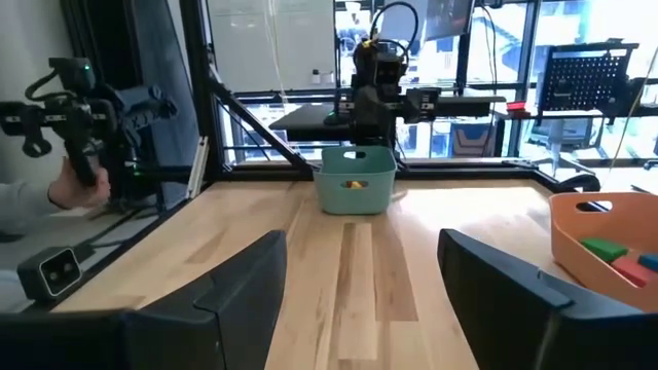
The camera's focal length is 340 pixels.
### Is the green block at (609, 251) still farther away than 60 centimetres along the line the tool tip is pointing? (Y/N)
N

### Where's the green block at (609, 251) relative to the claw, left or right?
right

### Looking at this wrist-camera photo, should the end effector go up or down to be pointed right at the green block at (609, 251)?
down

